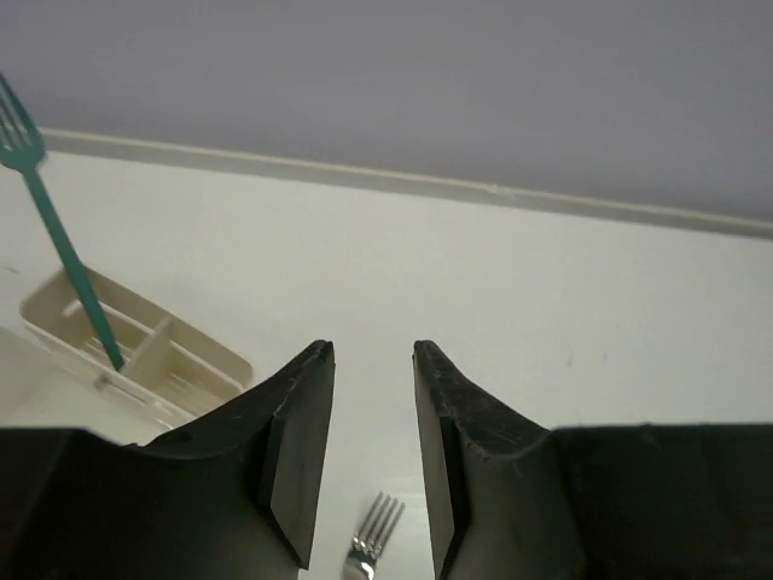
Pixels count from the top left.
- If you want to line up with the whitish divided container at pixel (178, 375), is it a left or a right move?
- Left.
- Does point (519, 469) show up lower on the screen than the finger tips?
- Yes.
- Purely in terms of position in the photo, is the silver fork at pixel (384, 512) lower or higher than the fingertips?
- Lower.
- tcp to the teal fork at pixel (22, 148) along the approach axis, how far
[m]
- 0.126 meters.
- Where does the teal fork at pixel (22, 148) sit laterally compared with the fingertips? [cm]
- Left: 17.9 centimeters.
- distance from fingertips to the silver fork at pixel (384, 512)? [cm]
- 27.3 centimeters.
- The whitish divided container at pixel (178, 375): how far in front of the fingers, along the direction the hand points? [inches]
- 2.8 inches.
